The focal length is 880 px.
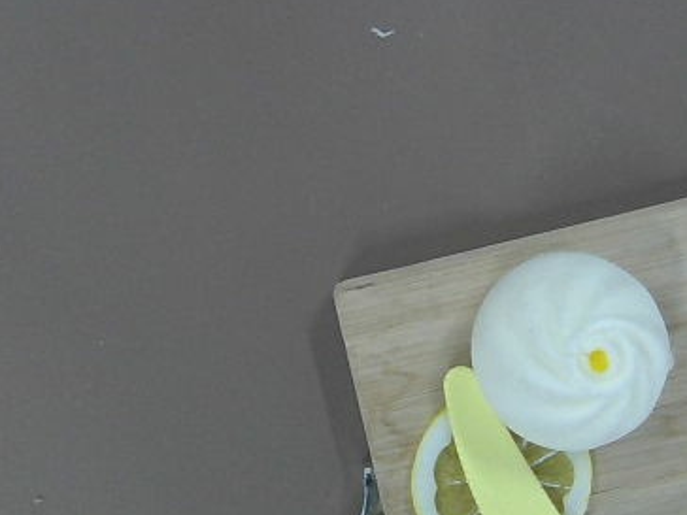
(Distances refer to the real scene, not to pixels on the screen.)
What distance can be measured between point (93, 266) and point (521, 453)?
0.156 m

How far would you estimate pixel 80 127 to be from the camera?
0.299 meters

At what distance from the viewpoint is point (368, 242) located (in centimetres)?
30.5

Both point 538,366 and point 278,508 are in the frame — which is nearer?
point 538,366

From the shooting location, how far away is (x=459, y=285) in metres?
0.290

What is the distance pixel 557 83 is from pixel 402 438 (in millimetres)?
132

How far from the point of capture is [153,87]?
299 millimetres

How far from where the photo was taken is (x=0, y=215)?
0.301 metres

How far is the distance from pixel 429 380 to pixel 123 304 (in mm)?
108

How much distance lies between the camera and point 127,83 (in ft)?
0.980

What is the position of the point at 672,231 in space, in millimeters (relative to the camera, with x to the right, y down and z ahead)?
(108, -9, 291)

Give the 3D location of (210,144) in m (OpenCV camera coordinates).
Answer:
(-0.046, -0.039, 0.301)

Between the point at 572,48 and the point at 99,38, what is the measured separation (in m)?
0.164

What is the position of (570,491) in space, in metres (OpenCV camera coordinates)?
(0.073, 0.075, 0.290)

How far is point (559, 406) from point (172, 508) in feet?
0.457

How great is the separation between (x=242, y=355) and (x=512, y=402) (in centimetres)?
9.5

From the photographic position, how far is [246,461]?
309 millimetres

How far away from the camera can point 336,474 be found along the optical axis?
31.0 cm

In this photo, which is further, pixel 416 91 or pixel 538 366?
pixel 416 91

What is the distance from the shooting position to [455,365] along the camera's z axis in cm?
29.1

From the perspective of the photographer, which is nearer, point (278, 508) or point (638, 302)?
point (638, 302)
